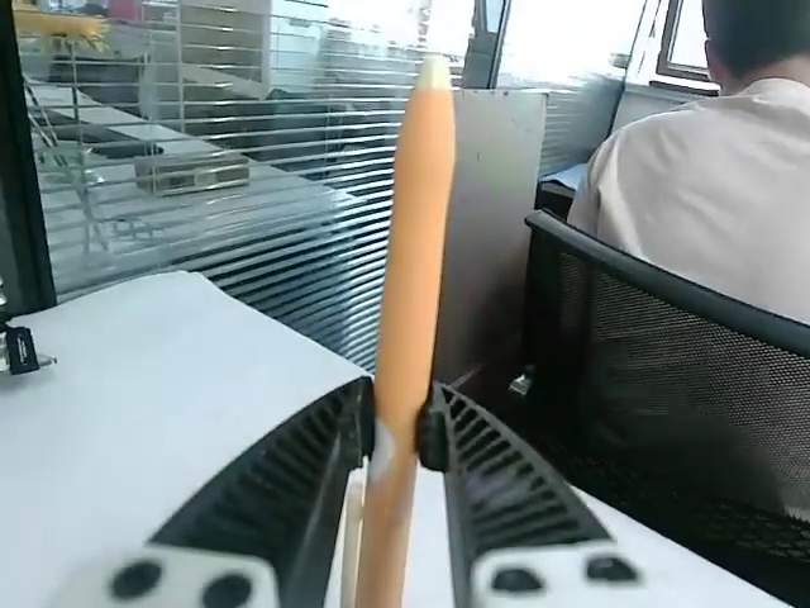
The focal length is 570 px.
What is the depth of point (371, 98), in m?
0.90
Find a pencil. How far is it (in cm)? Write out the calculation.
Position in the image: (418, 253)
Edges: (378, 331), (435, 336)
Apparent size = sqrt((435 - 378)^2 + (336 - 331)^2) = 57 px
Actual size ≈ 1.3 cm
Depth = focal length * actual size / apparent size = 570 * 1.3 / 57 = 13.0 cm
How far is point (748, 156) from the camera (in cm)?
65.7
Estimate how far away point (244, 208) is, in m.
0.78
